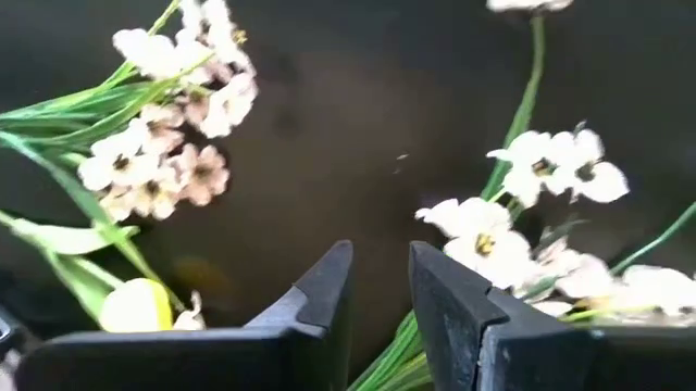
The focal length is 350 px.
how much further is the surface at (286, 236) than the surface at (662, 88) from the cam About 5.6 cm.
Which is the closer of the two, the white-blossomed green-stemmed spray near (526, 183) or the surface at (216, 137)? The white-blossomed green-stemmed spray near (526, 183).
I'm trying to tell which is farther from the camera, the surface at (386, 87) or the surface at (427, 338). The surface at (386, 87).
